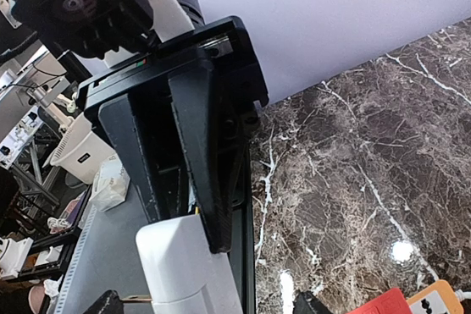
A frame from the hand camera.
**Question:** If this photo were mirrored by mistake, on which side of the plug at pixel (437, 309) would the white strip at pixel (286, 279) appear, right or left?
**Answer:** right

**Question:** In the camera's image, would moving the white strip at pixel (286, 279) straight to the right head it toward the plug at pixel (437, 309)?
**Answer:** yes

